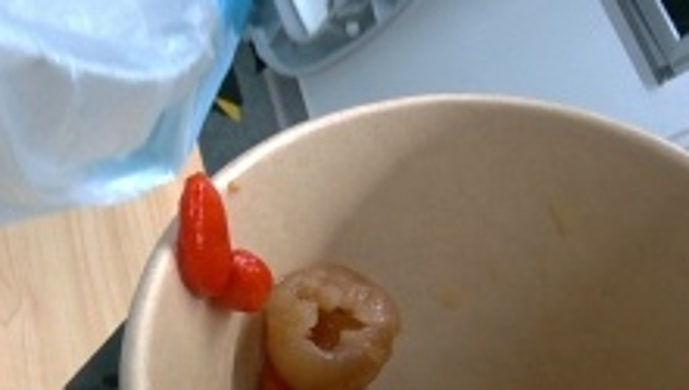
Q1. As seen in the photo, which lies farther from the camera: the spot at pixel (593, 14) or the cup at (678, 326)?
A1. spot at pixel (593, 14)

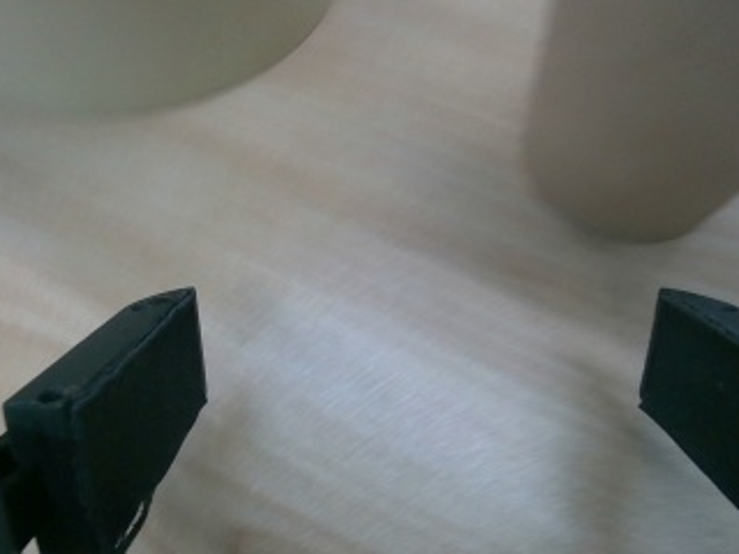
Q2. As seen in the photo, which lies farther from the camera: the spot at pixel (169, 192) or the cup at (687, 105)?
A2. spot at pixel (169, 192)

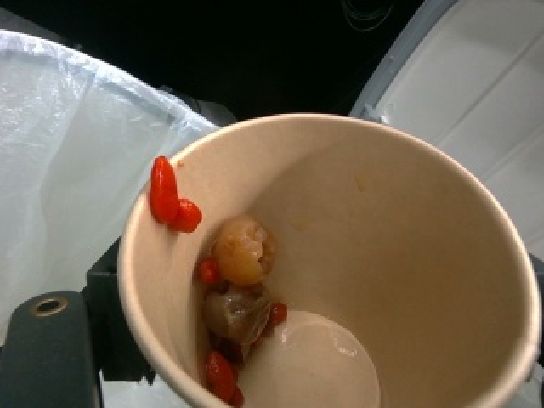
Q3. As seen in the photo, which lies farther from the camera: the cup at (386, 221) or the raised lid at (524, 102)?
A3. raised lid

